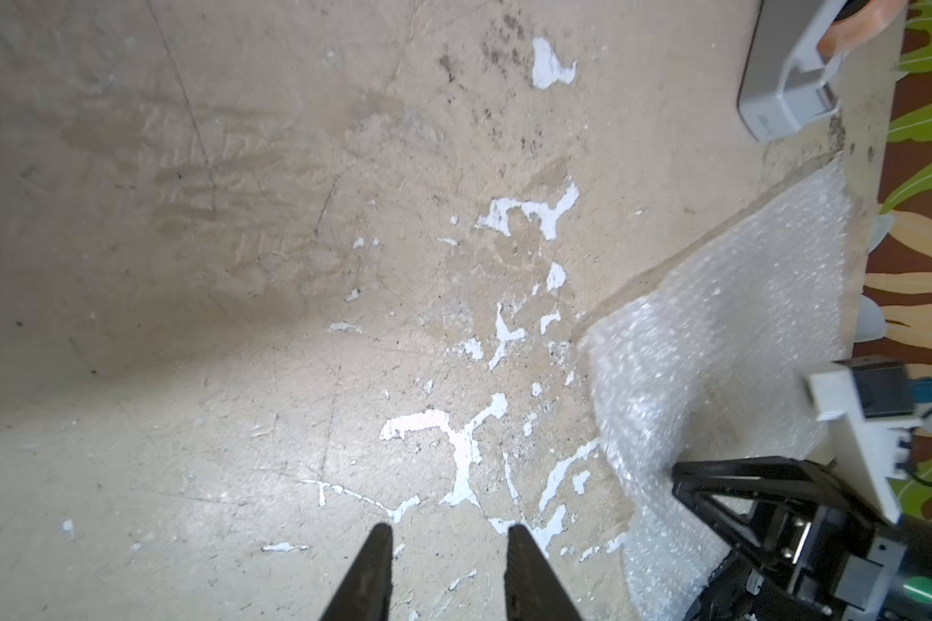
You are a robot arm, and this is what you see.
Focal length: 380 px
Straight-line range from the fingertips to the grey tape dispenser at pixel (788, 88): 35 centimeters.
